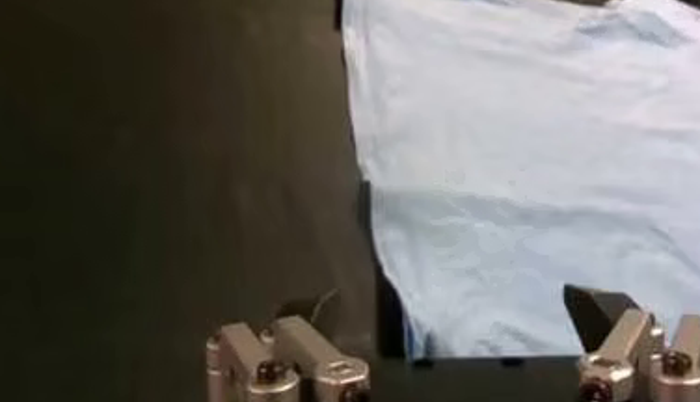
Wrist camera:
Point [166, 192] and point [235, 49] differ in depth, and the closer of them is point [166, 192].
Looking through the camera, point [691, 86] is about 0.552 metres away.
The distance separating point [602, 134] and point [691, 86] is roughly 0.182 metres.
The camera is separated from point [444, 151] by 0.394 metres.
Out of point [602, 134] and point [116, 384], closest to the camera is point [116, 384].
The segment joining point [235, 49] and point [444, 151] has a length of 0.165 metres.
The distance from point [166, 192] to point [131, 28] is 0.161 metres.
